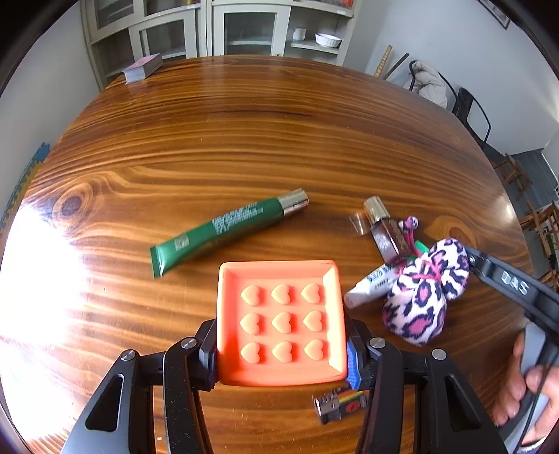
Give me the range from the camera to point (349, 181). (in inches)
Point (349, 181) sits about 7.8 inches away.

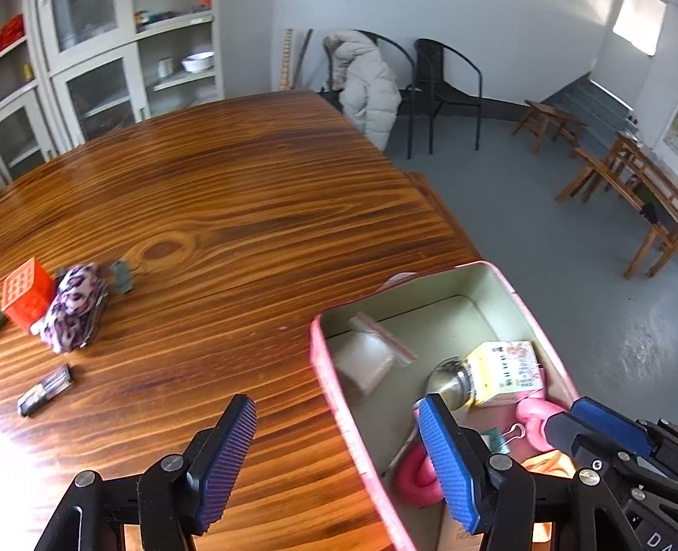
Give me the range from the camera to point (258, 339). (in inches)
Point (258, 339) sits about 10.4 inches away.

